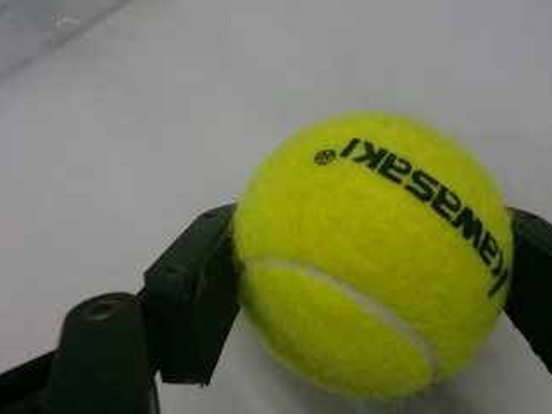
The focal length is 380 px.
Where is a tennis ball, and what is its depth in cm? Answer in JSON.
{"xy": [373, 233], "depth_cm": 6.6}
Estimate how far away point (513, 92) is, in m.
0.146
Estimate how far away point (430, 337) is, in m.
0.069
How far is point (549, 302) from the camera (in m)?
0.074
